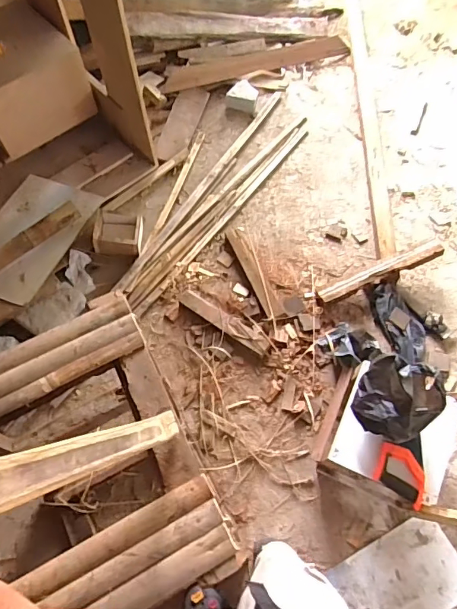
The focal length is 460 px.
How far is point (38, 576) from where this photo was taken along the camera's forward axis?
0.587 m

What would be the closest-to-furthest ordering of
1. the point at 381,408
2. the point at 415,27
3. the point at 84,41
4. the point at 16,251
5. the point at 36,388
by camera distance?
the point at 36,388
the point at 381,408
the point at 16,251
the point at 84,41
the point at 415,27

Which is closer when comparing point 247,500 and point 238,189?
point 247,500

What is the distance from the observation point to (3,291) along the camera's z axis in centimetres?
152.0

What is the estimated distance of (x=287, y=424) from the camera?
141.6 centimetres

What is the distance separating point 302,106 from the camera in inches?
78.18

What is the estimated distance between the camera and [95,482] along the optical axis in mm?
1303

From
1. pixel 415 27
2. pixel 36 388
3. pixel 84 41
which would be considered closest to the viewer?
pixel 36 388

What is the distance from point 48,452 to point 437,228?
1.718 m

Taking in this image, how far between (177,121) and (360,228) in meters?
0.864

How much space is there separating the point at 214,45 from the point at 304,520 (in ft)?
6.345

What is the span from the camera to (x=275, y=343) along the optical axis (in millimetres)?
1513

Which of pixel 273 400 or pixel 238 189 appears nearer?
pixel 273 400

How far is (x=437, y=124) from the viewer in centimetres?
197.5

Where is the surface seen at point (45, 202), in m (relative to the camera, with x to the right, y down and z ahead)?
(-0.676, -0.377, 1.722)

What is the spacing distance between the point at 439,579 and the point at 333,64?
80.51 inches

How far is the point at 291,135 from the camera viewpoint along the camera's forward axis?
75.84 inches

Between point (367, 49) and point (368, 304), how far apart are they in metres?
1.343

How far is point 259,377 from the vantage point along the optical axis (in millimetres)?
1480

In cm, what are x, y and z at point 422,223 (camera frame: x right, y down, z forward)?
(72.8, -30.4, 174.2)

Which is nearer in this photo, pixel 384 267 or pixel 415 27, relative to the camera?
pixel 384 267

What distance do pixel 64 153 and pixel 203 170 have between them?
54.4 centimetres

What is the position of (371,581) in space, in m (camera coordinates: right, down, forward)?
(0.381, 0.740, 1.239)
